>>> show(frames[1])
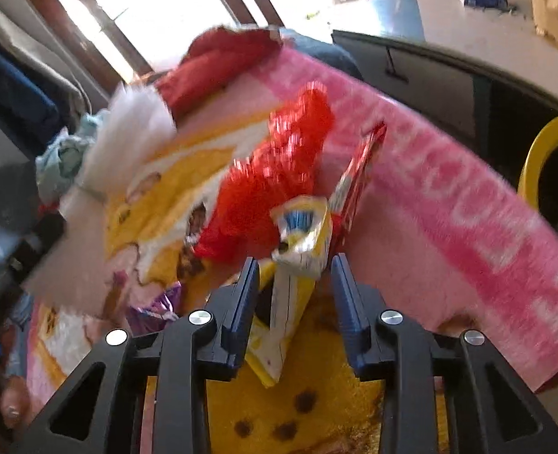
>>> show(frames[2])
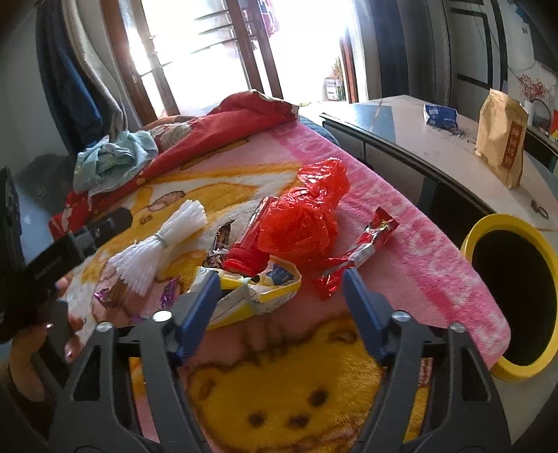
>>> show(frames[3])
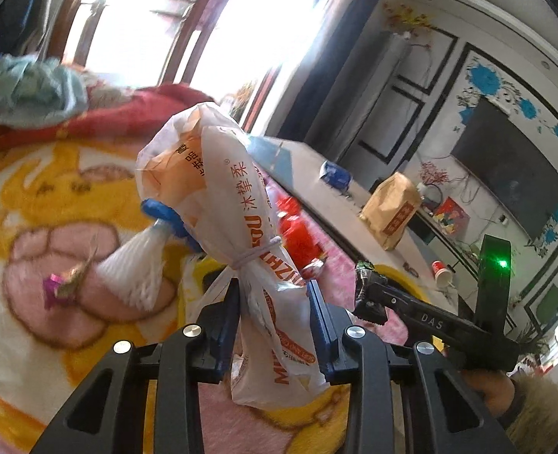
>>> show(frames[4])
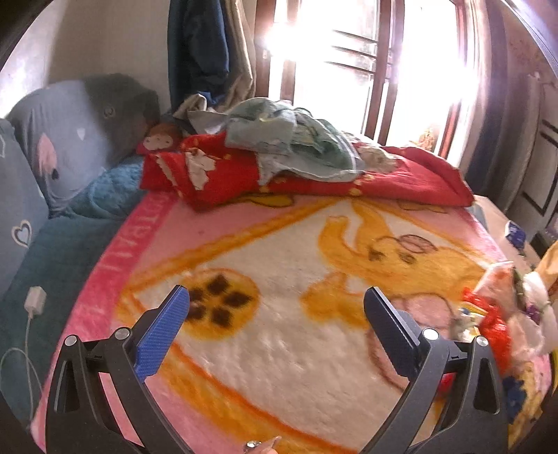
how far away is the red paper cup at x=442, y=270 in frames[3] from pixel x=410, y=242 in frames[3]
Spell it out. Twenty-five centimetres.
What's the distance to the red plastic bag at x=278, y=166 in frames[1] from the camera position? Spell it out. Twenty centimetres.
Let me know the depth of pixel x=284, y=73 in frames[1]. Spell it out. Thirty-seven centimetres.
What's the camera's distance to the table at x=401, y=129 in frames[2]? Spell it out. Sixty-seven centimetres.
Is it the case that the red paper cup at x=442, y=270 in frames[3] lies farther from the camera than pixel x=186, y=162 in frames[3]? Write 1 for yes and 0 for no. 1
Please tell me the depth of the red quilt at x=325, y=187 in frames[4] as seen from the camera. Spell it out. Thirty-eight centimetres.
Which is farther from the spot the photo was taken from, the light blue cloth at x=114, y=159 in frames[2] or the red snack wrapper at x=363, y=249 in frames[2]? The light blue cloth.
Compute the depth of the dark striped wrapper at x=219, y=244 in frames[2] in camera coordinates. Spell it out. Twenty-three centimetres.
